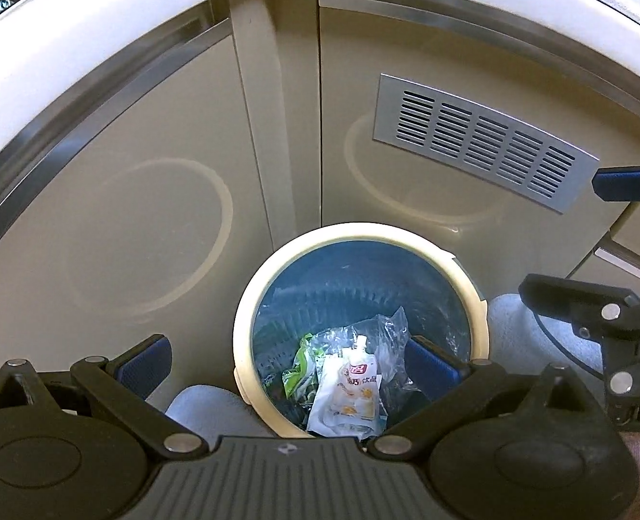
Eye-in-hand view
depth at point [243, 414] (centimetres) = 32.9
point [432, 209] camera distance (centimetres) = 42.0
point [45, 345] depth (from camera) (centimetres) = 18.1
